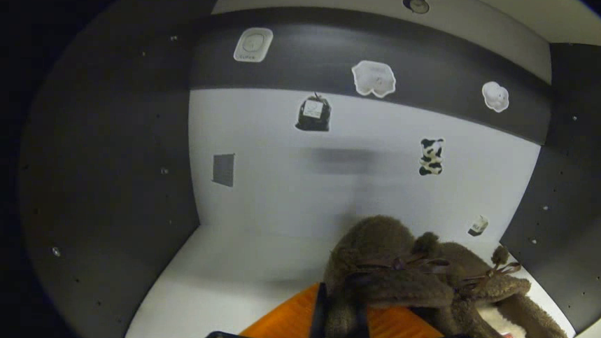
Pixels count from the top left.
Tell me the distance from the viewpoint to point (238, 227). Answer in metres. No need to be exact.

Its depth is about 0.30 m.

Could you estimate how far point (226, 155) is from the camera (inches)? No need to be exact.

About 10 in.

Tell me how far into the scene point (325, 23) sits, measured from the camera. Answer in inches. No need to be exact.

Roughly 8 in.

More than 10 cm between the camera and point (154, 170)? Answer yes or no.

yes

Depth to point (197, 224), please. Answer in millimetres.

Looks like 295 mm.

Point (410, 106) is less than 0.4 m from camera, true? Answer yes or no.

yes

